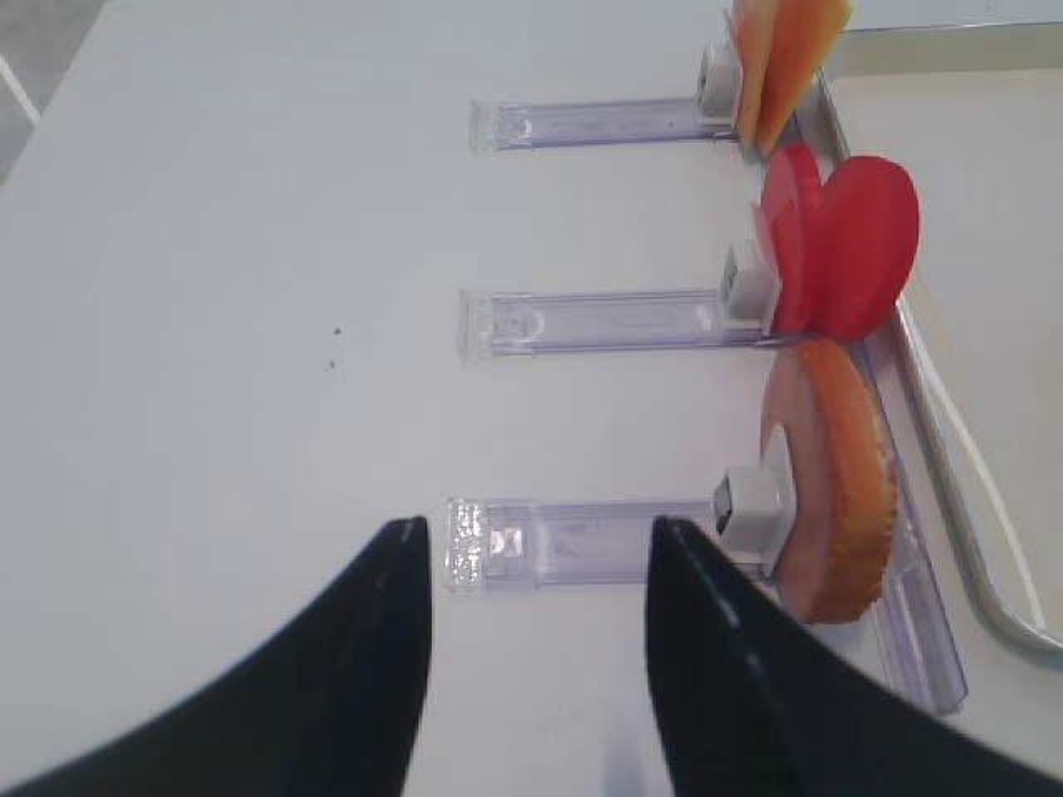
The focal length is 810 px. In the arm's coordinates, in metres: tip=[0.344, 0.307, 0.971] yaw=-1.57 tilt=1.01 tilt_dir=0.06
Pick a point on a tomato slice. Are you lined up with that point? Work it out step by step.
Tomato slice: at (869, 195)
Going straight down, the gripper lands at: (587, 784)
Error right in the picture: about 0.127 m
Error up in the picture: about 0.202 m
Picture right, in the arm's axes = (cos(yaw), sin(yaw)) = (cos(-1.57), sin(-1.57)) = (0.001, -1.000)
Picture up, in the arm's axes = (-sin(yaw), cos(yaw)) = (1.000, 0.001)
Move = error right * picture right + error up * picture up = 0.127 * (0.001, -1.000) + 0.202 * (1.000, 0.001) = (0.202, -0.127) m
Goal = tip + move = (0.344, 0.307) + (0.202, -0.127) = (0.546, 0.180) m
Length of the move = sqrt(0.202^2 + (-0.127)^2) = 0.239 m
Lined up (within 0.02 m)? 0.239 >= 0.02, so no
